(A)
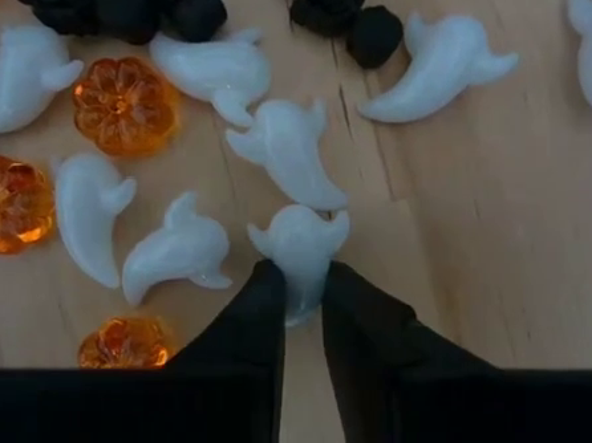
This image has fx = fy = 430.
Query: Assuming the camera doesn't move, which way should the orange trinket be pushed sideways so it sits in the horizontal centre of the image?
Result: right
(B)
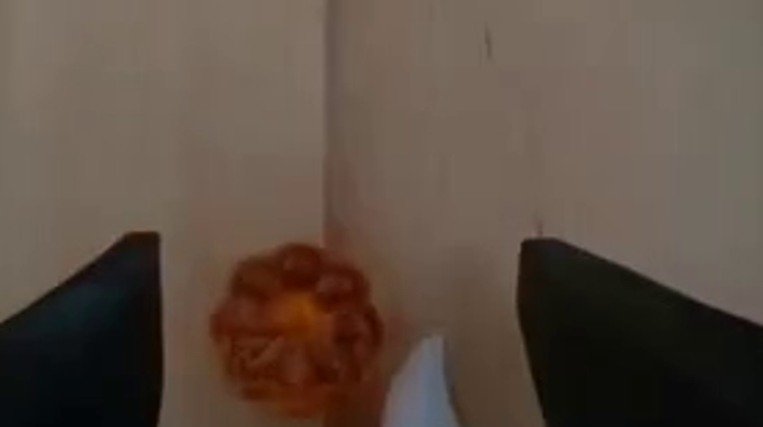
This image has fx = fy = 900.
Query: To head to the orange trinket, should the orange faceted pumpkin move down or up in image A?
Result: down
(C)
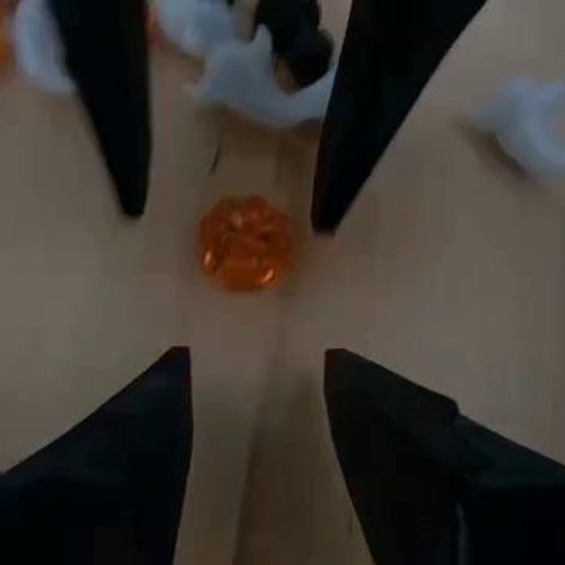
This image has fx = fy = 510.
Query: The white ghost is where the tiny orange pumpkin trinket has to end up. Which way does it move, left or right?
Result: right
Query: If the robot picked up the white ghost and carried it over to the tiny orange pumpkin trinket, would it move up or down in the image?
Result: down
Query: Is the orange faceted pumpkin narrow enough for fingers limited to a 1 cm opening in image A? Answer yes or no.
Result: no
